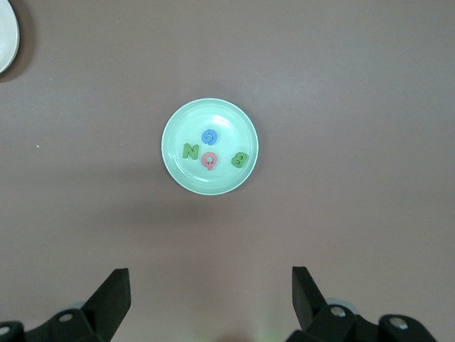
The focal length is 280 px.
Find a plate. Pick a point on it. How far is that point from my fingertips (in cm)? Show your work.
Where the fingertips would meet: pixel (210, 272), depth ≈ 16.4 cm
Plate: pixel (209, 142), depth ≈ 58.1 cm
Ahead = object depth - fingertip depth = 58.1 - 16.4 = 41.7 cm
Right of the fingertips ≈ -3.1 cm
Down from the fingertips ≈ -12.1 cm
Distance = sqrt(ahead^2 + right^2 + down^2) = sqrt(41.7^2 + (-3.1)^2 + (-12.1)^2) = 43.5 cm
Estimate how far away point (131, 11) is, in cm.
54.3
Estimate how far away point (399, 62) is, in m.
0.556
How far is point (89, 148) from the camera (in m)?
0.590
